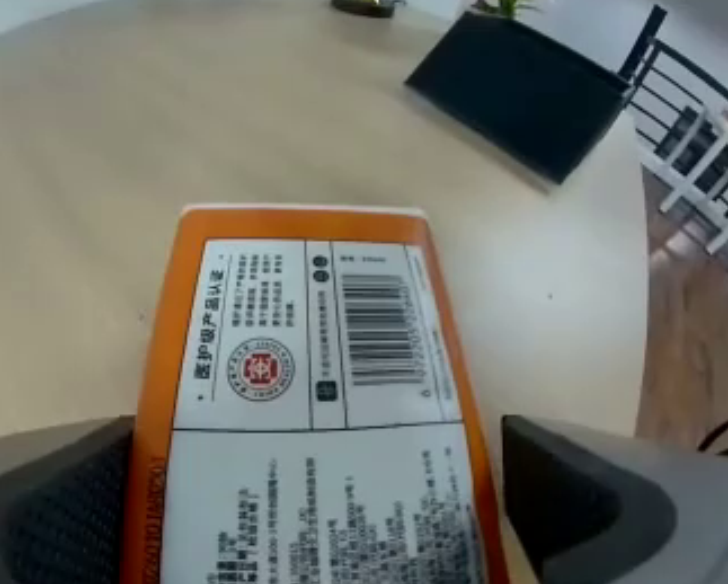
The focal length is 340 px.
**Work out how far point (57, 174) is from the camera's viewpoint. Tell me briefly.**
The z-distance from the camera to point (57, 174) is 176 mm.

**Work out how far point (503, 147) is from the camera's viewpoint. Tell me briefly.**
The z-distance from the camera to point (503, 147) is 315 mm.

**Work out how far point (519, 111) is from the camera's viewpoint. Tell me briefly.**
The z-distance from the camera to point (519, 111) is 305 mm.

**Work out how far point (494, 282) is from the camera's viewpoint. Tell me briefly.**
The z-distance from the camera to point (494, 282) is 215 mm.

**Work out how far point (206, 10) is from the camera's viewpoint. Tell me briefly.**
The z-distance from the camera to point (206, 10) is 419 mm.

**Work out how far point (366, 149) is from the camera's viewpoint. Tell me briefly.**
The z-distance from the camera to point (366, 149) is 262 mm.

